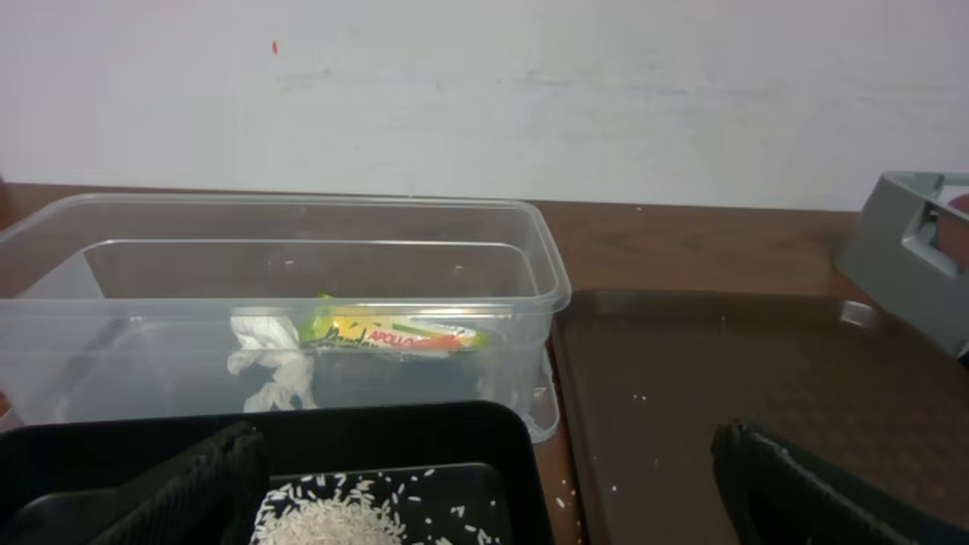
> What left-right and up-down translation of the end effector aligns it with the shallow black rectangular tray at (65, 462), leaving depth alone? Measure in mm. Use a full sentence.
The lateral and vertical move bringing the gripper in line with the shallow black rectangular tray at (65, 462) is 218 mm left and 126 mm down.
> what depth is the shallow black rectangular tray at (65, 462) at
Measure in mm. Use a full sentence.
The camera is separated from the shallow black rectangular tray at (65, 462) by 251 mm.
